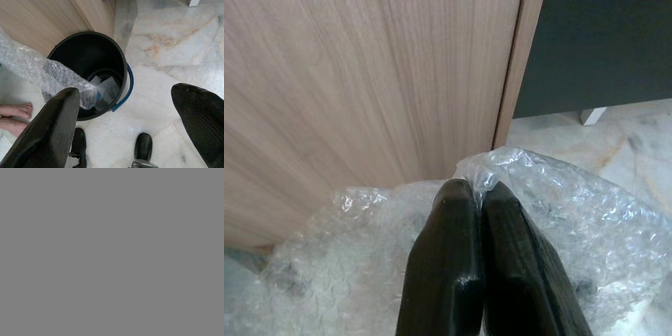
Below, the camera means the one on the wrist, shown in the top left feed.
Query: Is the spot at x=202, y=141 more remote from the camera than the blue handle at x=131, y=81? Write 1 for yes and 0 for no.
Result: 0
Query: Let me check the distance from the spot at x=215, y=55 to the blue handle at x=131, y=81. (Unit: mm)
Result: 419
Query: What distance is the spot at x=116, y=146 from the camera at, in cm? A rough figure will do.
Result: 64
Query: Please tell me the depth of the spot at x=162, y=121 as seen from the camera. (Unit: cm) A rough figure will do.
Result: 61
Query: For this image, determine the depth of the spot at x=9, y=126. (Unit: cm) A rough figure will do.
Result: 75
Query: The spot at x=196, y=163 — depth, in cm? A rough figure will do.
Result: 56
